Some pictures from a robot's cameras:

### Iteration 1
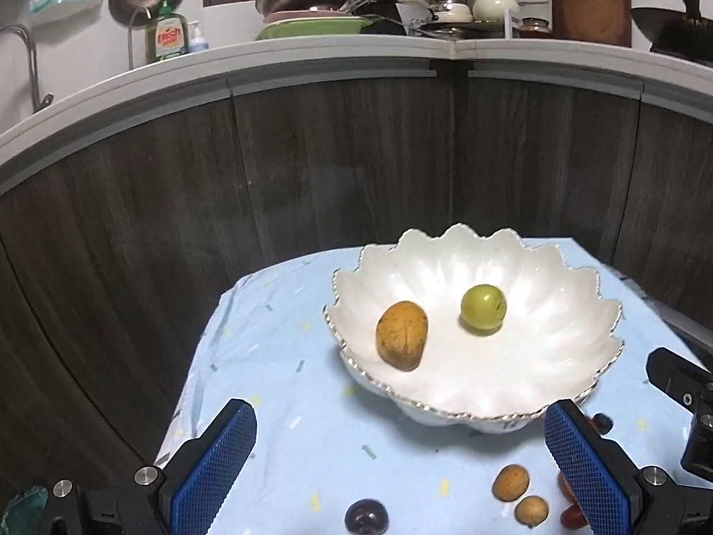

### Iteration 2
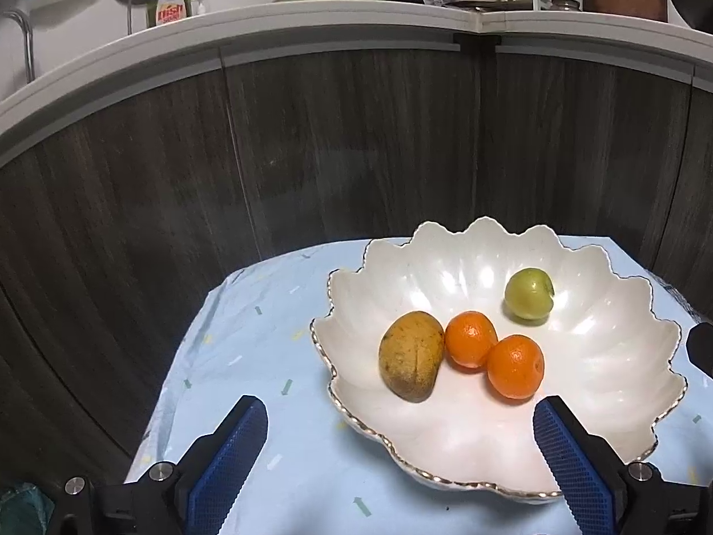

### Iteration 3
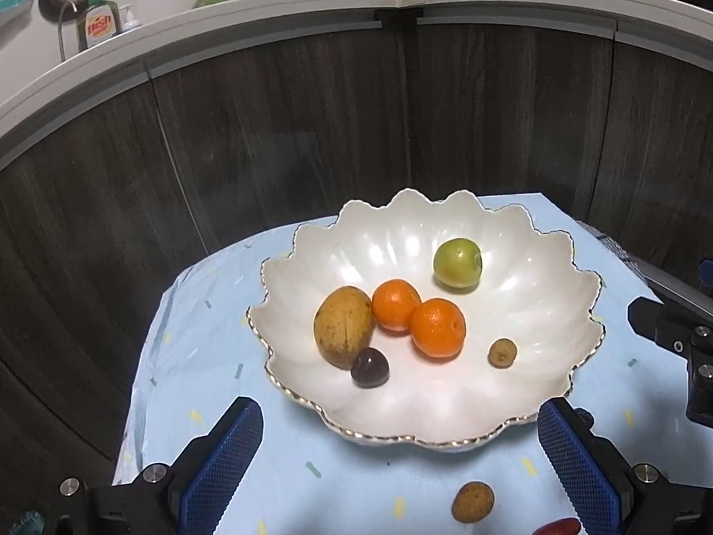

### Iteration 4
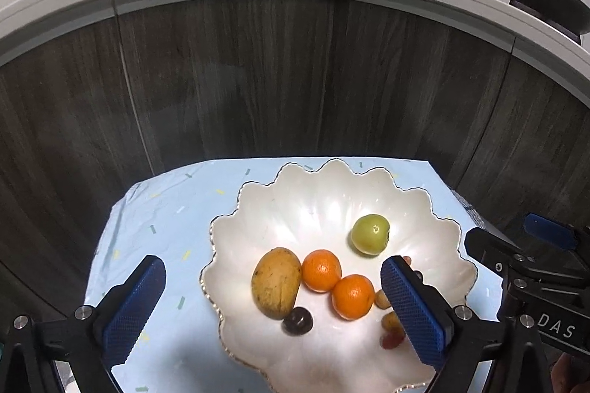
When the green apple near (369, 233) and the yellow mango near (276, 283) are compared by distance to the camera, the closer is the yellow mango.
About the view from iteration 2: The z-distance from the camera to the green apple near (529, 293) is 11 inches.
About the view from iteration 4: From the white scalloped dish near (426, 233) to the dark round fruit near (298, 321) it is 7 inches.
